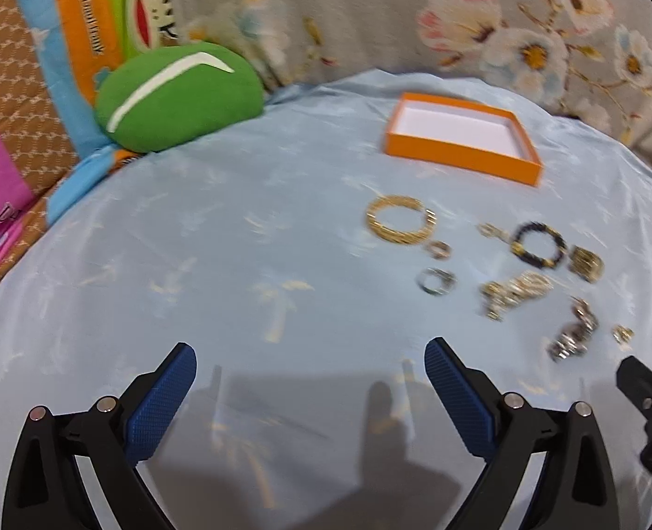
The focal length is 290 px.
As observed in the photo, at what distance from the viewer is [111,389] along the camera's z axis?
13.0cm

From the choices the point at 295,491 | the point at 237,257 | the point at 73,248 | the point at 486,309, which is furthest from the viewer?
the point at 73,248

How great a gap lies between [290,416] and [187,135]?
1.631 feet

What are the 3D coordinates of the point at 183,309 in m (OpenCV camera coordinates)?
(-0.097, 0.031, 0.177)

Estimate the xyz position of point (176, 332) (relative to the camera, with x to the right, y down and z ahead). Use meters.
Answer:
(-0.096, 0.044, 0.164)

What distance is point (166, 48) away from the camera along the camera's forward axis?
422 mm

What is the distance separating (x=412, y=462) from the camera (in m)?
0.106

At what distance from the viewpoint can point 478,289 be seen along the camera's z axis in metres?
0.177

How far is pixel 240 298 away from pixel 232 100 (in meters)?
0.461

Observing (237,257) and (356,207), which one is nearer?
(237,257)

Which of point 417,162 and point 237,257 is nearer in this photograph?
point 237,257

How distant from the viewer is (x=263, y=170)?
1.047ft

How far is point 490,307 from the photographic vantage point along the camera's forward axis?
0.541ft

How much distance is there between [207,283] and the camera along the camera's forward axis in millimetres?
194

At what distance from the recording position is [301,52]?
493mm

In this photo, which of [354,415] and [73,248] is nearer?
[354,415]

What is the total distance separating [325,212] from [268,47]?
1.637 ft

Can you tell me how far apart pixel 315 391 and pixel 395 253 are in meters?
0.116

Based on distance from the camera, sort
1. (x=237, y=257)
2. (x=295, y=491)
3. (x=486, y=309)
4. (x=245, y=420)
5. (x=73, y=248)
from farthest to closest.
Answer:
(x=73, y=248), (x=237, y=257), (x=486, y=309), (x=245, y=420), (x=295, y=491)

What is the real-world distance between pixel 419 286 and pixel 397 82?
1.513 ft

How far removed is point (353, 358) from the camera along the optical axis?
0.489 feet

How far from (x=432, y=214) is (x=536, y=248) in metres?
0.103

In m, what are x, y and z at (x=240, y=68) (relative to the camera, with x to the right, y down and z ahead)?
(-0.177, -0.420, 0.487)
